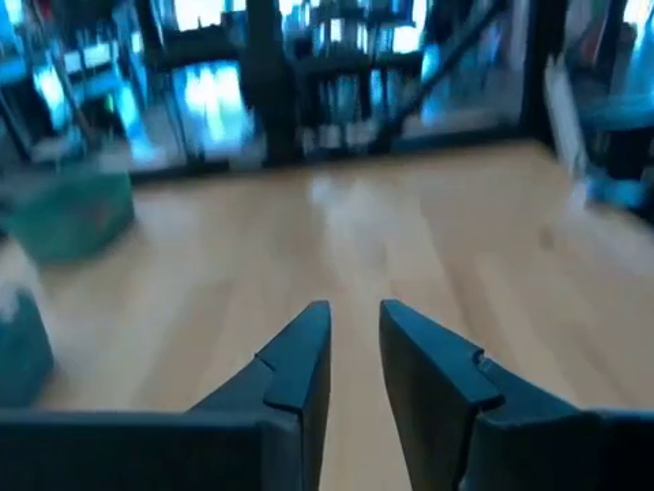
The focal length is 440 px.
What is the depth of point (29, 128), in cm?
395.7
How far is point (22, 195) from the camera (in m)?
0.623
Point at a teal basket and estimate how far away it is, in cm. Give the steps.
Pixel: (63, 225)
Edges: (22, 246), (132, 191)
Apparent size = √((132 - 22)² + (246 - 191)²) = 123 px
Real size ≈ 13.9 cm
Depth = focal length · real size / apparent size = 440 · 13.9 / 123 = 49.7 cm
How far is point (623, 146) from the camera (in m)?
0.601
